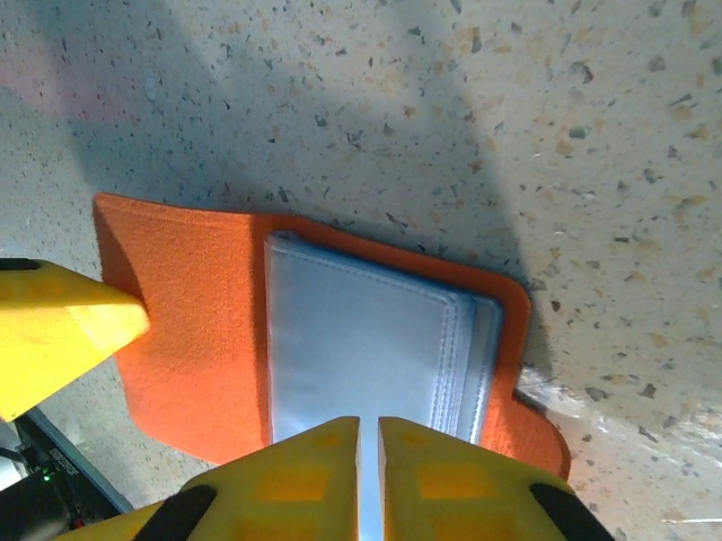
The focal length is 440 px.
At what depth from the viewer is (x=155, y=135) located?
165 millimetres

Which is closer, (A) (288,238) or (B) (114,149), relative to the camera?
(A) (288,238)

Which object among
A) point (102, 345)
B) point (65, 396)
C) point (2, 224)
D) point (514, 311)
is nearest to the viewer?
point (514, 311)

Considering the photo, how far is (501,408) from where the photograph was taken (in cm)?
10.6

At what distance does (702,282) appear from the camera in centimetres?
7.8

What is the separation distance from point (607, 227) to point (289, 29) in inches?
3.60

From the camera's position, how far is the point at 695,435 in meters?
0.09

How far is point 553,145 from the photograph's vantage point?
3.38 inches

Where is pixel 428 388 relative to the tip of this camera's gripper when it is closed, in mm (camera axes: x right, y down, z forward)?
(15, -6, 17)

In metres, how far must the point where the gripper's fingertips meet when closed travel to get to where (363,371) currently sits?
0.03

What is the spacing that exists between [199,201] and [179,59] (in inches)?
1.86

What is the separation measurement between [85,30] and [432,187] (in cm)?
16.3

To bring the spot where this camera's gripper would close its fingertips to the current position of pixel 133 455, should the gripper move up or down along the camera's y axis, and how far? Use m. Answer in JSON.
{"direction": "down", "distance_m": 0.083}

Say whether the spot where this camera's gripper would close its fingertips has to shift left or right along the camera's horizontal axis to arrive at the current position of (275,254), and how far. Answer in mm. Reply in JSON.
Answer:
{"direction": "left", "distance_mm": 26}

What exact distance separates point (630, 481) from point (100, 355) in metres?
0.16

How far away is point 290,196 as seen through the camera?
13.2 cm

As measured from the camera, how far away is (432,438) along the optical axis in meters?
0.08

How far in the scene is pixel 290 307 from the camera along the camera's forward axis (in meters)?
0.13

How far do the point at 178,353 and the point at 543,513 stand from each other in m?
0.14

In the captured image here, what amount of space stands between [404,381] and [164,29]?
0.448ft

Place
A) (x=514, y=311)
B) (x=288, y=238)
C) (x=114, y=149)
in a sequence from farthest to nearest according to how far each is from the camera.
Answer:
1. (x=114, y=149)
2. (x=288, y=238)
3. (x=514, y=311)

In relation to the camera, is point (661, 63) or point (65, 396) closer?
point (661, 63)

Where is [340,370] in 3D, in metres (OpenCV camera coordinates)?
(-0.006, 0.027, 0.124)

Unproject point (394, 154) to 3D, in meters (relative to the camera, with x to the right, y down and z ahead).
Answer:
(0.008, -0.029, 0.107)

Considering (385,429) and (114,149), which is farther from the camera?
(114,149)

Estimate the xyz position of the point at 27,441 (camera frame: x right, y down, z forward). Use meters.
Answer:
(-0.321, 0.160, 0.419)

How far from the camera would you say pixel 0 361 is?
0.14m
